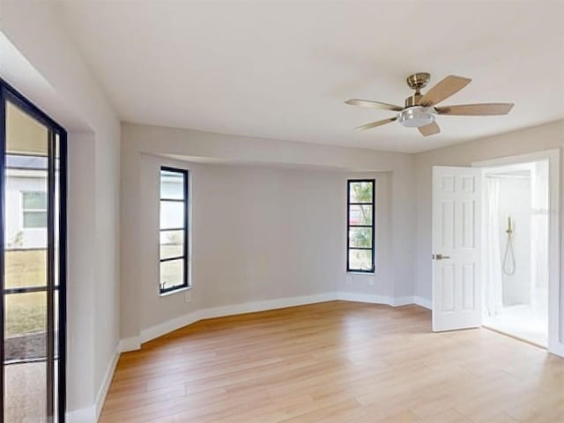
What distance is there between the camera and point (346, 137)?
4250mm

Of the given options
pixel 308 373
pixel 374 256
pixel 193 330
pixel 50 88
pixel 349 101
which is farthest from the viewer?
pixel 374 256

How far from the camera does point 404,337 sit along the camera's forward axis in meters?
3.91

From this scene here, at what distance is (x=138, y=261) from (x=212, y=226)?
49.2 inches

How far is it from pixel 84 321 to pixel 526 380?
3766mm

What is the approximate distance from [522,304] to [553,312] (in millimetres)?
2116

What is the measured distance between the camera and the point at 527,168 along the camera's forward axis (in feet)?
16.0

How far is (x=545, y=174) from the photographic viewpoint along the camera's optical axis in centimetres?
473

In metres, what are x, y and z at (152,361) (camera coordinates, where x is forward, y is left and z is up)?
(3.27, 1.33, -1.54)

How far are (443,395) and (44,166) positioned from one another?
11.3 ft

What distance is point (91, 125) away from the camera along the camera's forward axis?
7.34ft

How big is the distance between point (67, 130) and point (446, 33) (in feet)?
8.17

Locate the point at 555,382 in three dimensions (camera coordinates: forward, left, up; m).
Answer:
(2.85, -2.44, -1.53)

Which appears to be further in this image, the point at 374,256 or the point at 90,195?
the point at 374,256

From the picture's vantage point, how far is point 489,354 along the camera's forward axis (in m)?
3.44

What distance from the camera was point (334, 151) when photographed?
189 inches

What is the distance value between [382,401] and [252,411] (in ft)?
3.43

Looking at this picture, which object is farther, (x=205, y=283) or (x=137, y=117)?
(x=205, y=283)

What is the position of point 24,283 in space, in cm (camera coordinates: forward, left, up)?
(175, 142, -39)

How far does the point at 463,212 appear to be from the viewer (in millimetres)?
4320

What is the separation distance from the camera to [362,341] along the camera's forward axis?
3.80 meters

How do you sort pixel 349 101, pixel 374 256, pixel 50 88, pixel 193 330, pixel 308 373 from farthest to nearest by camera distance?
pixel 374 256 → pixel 193 330 → pixel 308 373 → pixel 349 101 → pixel 50 88

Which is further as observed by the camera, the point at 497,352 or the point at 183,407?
the point at 497,352
